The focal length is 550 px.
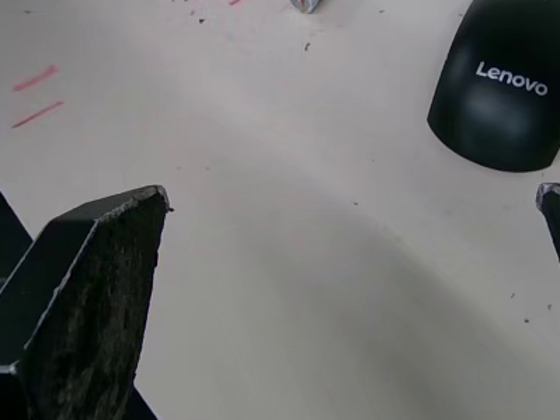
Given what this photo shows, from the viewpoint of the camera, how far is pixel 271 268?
0.190 metres

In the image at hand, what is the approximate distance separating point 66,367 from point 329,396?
0.117 meters

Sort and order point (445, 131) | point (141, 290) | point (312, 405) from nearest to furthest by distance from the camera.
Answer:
1. point (141, 290)
2. point (312, 405)
3. point (445, 131)

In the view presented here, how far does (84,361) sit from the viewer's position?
0.068 meters

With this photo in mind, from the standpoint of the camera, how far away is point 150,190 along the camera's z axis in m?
0.101

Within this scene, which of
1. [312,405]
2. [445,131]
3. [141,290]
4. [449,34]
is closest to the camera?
[141,290]

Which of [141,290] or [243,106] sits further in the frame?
[243,106]

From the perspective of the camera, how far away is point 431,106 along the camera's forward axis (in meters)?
0.211

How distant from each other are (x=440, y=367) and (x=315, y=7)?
0.566 ft

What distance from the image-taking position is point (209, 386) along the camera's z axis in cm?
17.2

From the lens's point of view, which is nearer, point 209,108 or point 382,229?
point 382,229

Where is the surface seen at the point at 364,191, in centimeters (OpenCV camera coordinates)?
(3.1, -0.7, 20.4)

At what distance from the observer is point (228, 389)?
17.1 cm

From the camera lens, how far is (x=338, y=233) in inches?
7.69

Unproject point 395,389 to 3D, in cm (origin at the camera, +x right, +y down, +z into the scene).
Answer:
(3.4, 5.4, 16.7)

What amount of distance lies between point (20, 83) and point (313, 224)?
154mm

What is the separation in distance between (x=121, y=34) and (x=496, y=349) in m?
0.212

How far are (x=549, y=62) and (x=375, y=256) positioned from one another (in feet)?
0.320

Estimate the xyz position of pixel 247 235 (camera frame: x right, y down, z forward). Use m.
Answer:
(-0.012, 0.009, 0.197)

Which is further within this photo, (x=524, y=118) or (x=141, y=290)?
(x=524, y=118)

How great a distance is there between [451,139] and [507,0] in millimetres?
67

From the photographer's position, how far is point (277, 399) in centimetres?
16.9

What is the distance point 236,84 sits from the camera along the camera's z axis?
23.5 cm
